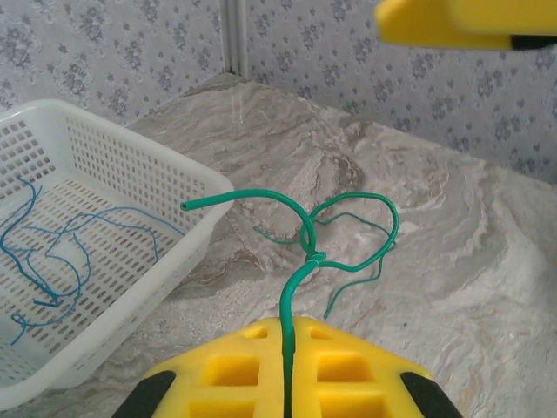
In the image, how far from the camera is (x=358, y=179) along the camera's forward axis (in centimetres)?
53.3

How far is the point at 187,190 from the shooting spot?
394 millimetres

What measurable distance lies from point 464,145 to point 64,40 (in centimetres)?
69.7

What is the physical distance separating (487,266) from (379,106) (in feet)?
1.310

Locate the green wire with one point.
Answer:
[313, 259]

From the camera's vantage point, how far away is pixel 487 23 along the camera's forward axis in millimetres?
88

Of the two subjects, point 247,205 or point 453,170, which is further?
point 453,170

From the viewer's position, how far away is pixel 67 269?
393mm

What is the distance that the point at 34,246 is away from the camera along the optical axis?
16.27 inches

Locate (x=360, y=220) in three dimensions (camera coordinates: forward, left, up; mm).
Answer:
(473, -108, -15)

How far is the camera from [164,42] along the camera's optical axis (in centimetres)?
63.7

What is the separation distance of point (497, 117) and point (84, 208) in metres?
0.679

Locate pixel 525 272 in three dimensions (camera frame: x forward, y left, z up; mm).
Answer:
(423, -304, -78)

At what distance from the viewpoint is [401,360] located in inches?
2.67

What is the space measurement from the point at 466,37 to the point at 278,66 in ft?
2.225

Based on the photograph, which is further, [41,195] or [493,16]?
[41,195]

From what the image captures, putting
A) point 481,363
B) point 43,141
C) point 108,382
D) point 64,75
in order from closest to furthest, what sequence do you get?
point 108,382 < point 481,363 < point 43,141 < point 64,75

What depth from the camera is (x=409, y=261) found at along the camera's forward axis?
16.82 inches
